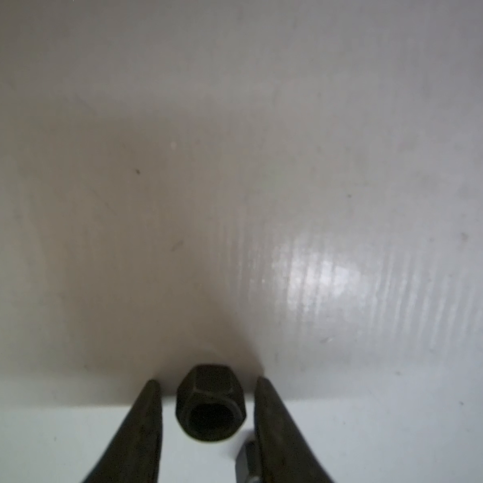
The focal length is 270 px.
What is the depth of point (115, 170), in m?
0.070
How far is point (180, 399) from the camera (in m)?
0.089
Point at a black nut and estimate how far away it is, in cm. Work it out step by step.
Position in the image: (211, 408)
Endpoints: (176, 403), (245, 403)
Span in pixels = 245 - 176 = 69 px
Real span ≈ 2.2 cm
Depth = focal length * real span / span in pixels = 270 * 2.2 / 69 = 8.6 cm
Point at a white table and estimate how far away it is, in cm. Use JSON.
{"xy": [409, 166], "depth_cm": 6.9}
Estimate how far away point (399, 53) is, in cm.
6.1
